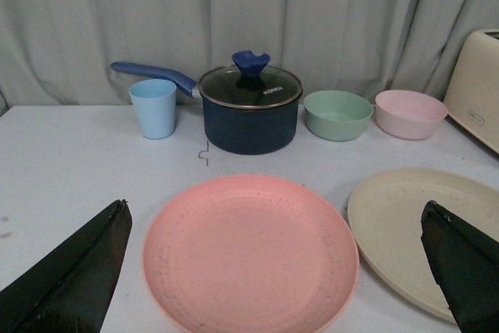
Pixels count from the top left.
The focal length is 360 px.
The gap from the gripper tips to the pink plate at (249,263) is around 0.320 m.
